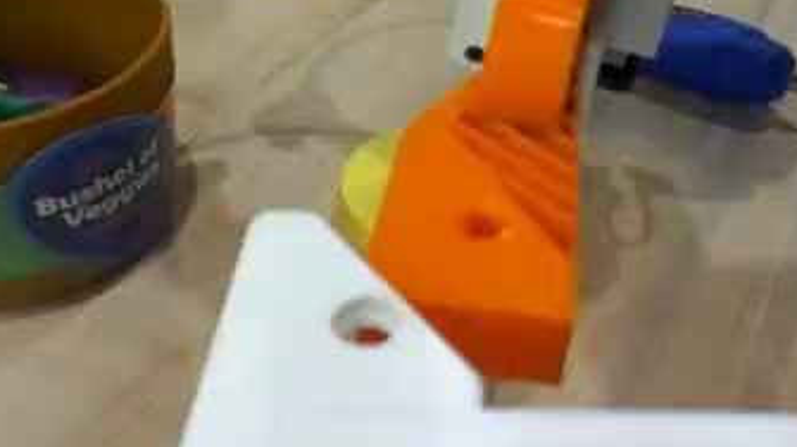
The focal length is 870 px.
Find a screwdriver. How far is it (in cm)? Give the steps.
Pixel: (717, 60)
Edges: (728, 102), (753, 26)
Span in the image = sqrt((753 - 728)**2 + (102 - 26)**2) = 80 px
Actual span ~ 4.5 cm
Distance = focal length * actual span / span in the image = 870 * 4.5 / 80 = 48.9 cm
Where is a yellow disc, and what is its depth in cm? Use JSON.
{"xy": [365, 174], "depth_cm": 40.3}
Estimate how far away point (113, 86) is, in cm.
31.2
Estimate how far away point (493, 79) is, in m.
0.187
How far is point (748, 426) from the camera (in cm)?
10.4
